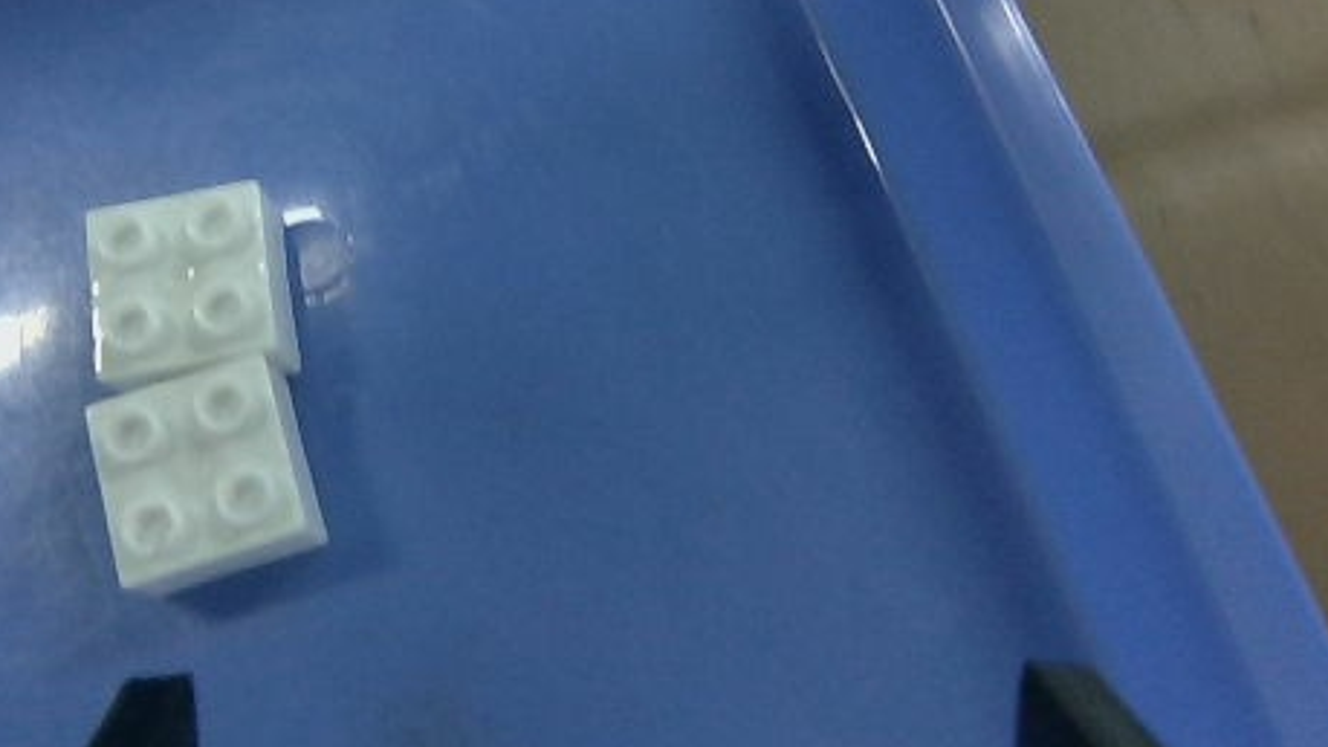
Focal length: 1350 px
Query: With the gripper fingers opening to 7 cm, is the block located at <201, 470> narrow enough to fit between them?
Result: yep
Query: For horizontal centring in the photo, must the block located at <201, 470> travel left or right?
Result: right
